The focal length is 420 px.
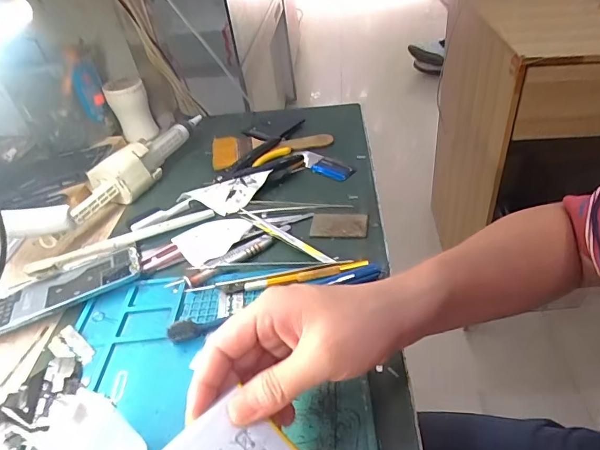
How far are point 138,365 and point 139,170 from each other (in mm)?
261

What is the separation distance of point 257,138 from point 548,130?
56.4cm

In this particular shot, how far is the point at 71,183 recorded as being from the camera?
519 mm

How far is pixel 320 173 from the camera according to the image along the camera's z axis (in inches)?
20.95

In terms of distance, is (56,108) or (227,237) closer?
(227,237)

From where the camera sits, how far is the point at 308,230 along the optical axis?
0.45m

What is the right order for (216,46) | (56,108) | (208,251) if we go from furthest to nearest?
(216,46) > (56,108) > (208,251)

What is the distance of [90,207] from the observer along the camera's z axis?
0.49 m

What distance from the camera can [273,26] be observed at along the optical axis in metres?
2.08

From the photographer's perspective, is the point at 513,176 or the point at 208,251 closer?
the point at 208,251

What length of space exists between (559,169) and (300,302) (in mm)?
1516

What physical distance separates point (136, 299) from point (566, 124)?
0.79m

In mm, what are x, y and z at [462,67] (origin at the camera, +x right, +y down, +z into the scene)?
(370, -357, 919)

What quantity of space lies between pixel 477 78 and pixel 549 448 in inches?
30.58

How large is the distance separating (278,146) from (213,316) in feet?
0.90

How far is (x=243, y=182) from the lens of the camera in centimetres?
50.8

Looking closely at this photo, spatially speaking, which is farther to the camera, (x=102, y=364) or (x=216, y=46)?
(x=216, y=46)

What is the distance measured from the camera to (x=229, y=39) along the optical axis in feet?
4.09

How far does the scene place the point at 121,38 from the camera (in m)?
0.61

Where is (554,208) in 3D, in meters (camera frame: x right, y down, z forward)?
(0.233, -0.015, 0.364)

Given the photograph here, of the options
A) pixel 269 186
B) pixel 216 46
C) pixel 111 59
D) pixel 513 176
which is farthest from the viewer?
pixel 513 176

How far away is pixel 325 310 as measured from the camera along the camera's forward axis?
0.24 metres

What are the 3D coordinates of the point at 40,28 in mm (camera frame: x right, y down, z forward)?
(-364, -278, 630)
